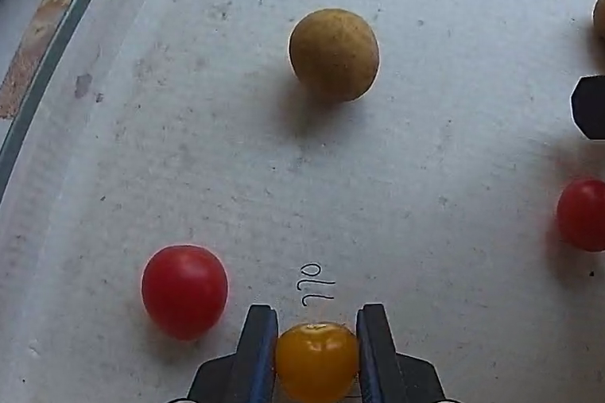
1. If the arm must stay on the far side of the tan round fruit seen at (334, 55) from the red tomato seen at (184, 291), which side of the tan round fruit seen at (334, 55) should it be on, right or left?
right
2. If this photo were printed on thin paper and viewed through the back against a light, would the red tomato seen at (184, 291) appear to the right or left of the tan round fruit seen at (334, 55)?
right
